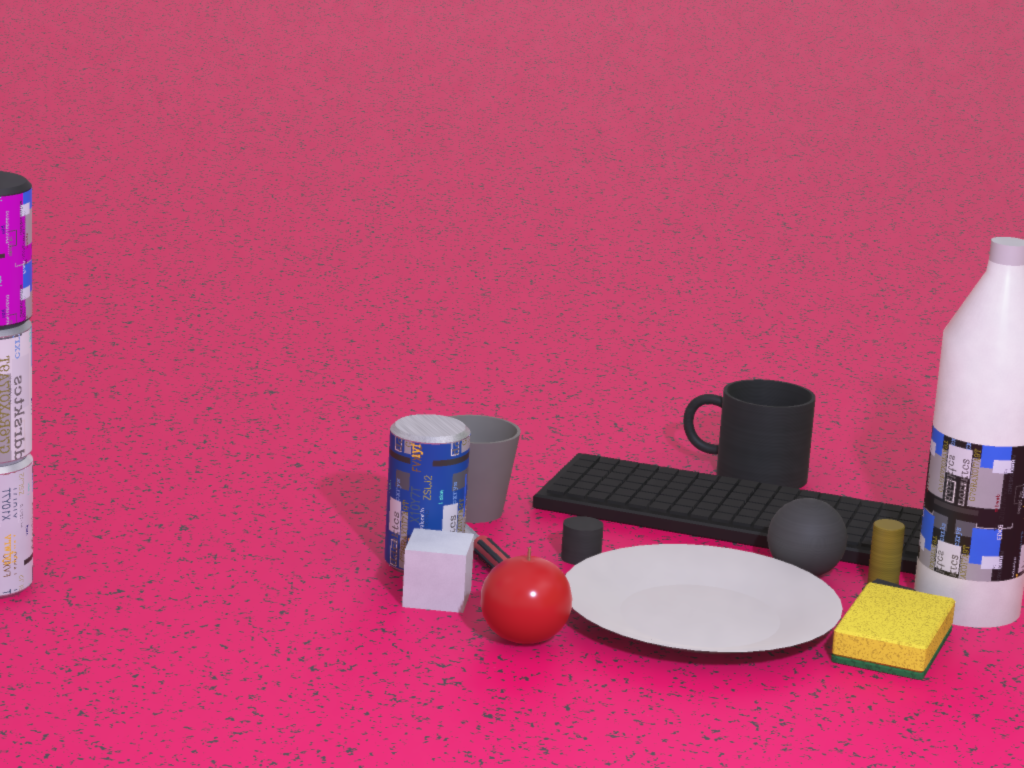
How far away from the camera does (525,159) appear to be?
141.72 inches

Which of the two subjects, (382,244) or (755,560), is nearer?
(755,560)

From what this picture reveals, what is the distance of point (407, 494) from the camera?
2011 mm

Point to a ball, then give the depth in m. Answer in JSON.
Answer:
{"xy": [808, 535], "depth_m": 2.043}

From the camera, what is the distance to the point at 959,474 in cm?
196.6

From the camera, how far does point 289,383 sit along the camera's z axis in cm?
251.1

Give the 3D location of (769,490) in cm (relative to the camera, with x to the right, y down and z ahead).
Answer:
(23.3, 9.7, 223.4)

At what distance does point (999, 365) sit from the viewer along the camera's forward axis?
1930mm

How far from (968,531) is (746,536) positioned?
0.233 m

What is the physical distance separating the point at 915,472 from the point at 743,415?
20.3 centimetres

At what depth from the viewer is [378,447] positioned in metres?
2.337

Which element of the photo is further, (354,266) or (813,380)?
(354,266)

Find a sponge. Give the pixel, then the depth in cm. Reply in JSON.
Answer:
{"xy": [893, 631], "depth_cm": 190.5}

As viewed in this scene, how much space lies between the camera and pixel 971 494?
1.965m

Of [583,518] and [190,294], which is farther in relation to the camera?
[190,294]

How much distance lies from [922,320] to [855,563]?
818 millimetres

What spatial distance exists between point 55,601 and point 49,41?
252.4 centimetres

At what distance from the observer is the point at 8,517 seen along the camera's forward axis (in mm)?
1917

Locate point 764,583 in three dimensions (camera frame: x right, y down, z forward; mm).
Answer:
(208, 164, 2033)
